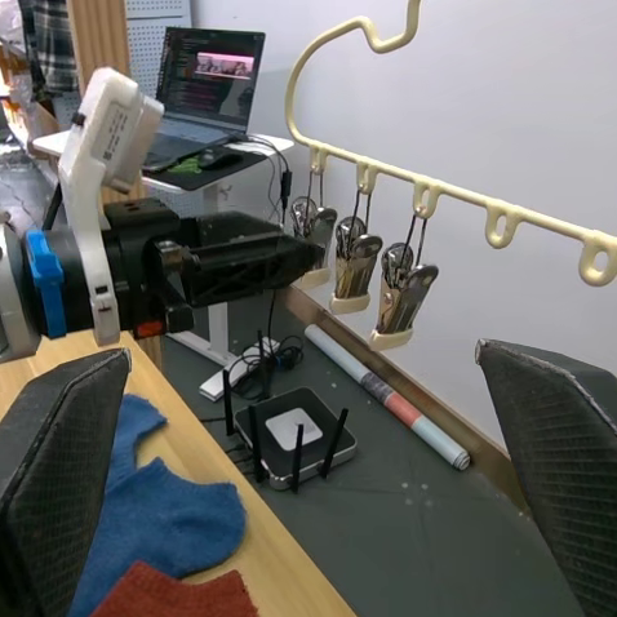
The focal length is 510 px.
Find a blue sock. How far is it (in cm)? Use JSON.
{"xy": [181, 525], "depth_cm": 34.2}
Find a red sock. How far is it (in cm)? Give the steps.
Position in the image: (143, 594)
Edges: (112, 590), (245, 590)
Apparent span = 245 - 112 = 133 px
Physical span ≈ 8.0 cm
Distance from the camera = focal length * physical span / apparent span = 510 * 8.0 / 133 = 30.7 cm
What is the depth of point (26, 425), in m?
0.069
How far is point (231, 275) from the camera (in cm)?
23.8
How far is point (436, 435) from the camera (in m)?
1.225
